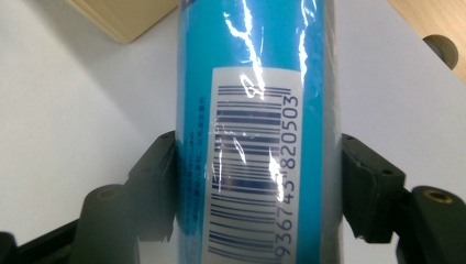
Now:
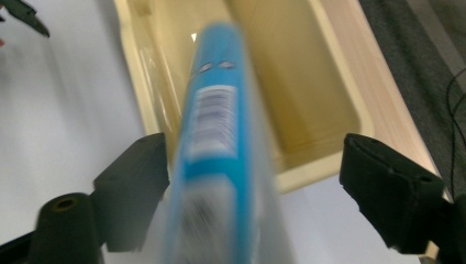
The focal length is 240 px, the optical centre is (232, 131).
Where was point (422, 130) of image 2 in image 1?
out of view
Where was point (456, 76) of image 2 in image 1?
out of view
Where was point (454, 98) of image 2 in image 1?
out of view
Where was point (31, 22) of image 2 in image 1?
moved
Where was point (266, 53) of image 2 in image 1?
out of view
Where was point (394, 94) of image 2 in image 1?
out of view
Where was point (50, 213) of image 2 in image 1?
on the gripper
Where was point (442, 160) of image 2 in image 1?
out of view
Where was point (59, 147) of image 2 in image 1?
out of view
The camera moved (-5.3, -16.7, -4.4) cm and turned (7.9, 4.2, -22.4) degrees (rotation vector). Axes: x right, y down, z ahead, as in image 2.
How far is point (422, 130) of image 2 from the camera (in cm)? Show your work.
In image 1: out of view, so can't triangulate
Depth ≈ 114.9 cm
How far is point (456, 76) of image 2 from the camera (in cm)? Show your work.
In image 1: out of view, so can't triangulate
Depth ≈ 121.5 cm
